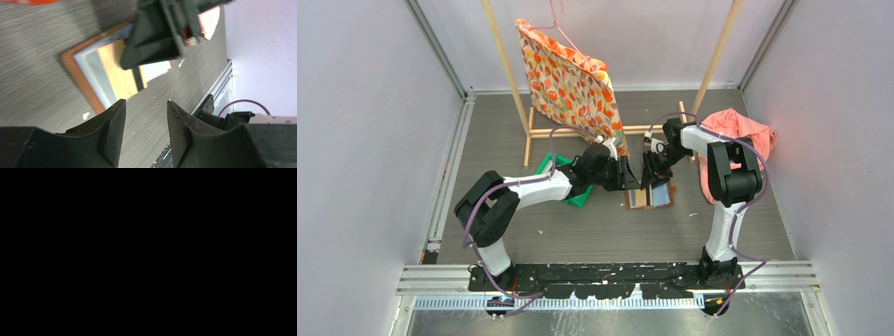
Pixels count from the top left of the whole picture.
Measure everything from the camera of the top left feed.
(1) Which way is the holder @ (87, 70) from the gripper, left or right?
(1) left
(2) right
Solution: 1
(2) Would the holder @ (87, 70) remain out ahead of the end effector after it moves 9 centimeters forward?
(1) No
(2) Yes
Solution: 1
